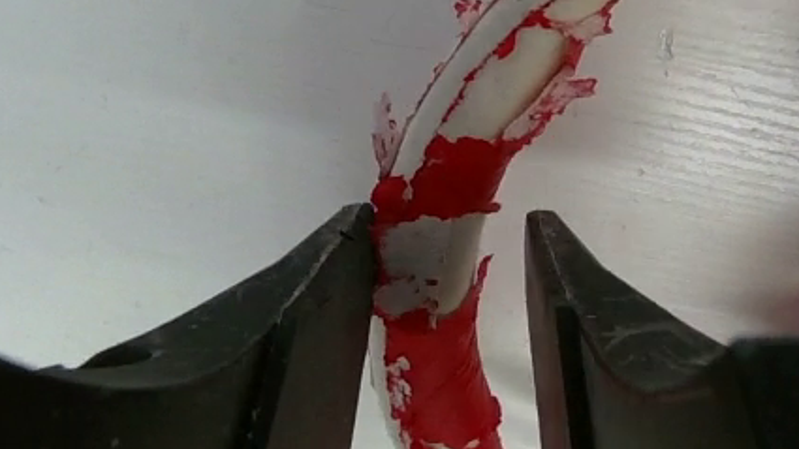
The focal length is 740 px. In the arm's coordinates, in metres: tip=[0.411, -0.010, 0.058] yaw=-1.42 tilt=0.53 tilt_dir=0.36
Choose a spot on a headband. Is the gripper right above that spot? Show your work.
Headband: pixel (491, 87)
Spot straight below the gripper: (450, 225)
Gap right in the image ≈ 0.009 m
Gap up in the image ≈ 0.031 m
Image right, in the arm's axes = (cos(yaw), sin(yaw)) = (cos(-1.42), sin(-1.42)) = (0.150, -0.989)
Image up, in the arm's axes = (-sin(yaw), cos(yaw)) = (0.989, 0.150)
Move = gap right × image right + gap up × image up = 0.009 × (0.150, -0.989) + 0.031 × (0.989, 0.150) = (0.032, -0.004) m
New position = tip + move = (0.411, -0.010) + (0.032, -0.004) = (0.443, -0.014) m
Length of the move = √(0.032² + (-0.004)²) = 0.032 m
Lined up (within 0.02 m)? 0.032 ≥ 0.02, so no
